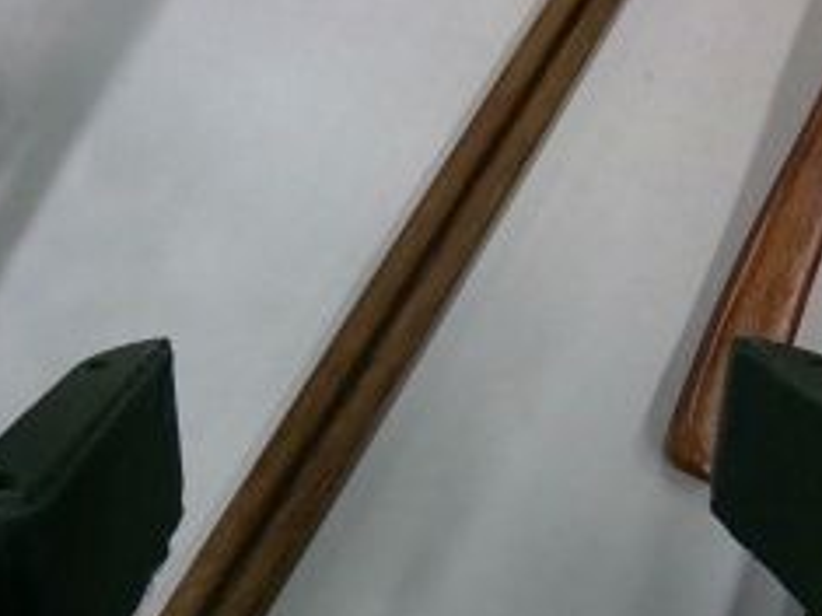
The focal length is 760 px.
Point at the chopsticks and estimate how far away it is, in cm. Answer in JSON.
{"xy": [400, 313], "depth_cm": 14.4}
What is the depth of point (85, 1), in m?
0.15
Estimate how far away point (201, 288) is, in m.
0.15
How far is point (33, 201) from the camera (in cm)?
15.0
